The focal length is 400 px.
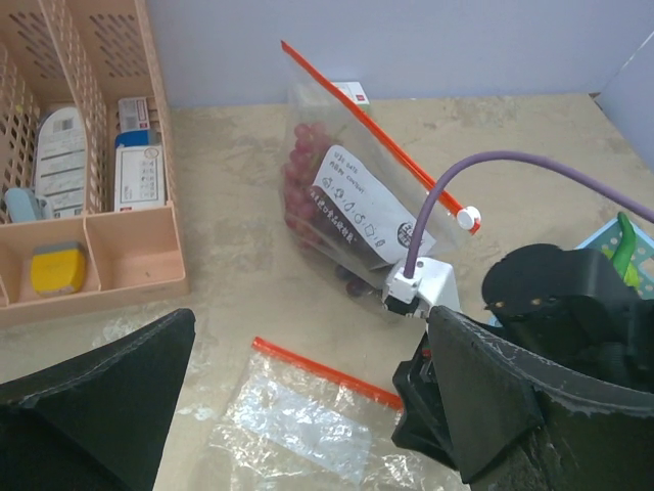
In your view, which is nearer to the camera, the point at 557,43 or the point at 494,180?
the point at 494,180

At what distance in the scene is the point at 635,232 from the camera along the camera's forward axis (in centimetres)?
50.8

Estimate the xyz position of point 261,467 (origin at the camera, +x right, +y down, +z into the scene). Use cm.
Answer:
(-6.9, 21.1, 38.0)

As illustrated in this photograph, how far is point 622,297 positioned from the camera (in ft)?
0.74

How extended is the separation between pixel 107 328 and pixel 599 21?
89.1cm

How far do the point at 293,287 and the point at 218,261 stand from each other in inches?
3.82

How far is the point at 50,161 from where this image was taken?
0.47 m

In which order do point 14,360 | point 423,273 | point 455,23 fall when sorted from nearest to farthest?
point 423,273, point 14,360, point 455,23

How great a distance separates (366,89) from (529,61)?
12.35 inches

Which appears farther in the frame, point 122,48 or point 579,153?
point 579,153

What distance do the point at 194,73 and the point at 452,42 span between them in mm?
408

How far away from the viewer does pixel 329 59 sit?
0.61 meters

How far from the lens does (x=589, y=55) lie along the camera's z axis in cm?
74.5

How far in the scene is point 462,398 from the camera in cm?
11.2

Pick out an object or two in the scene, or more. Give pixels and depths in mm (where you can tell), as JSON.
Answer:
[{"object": "orange organizer", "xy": [92, 144], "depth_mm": 446}, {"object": "small box", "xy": [353, 92]}]

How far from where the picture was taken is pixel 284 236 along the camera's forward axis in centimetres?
51.6

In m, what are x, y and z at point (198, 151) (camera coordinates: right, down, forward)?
(-0.190, -0.138, 0.563)

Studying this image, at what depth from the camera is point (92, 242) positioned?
391 mm
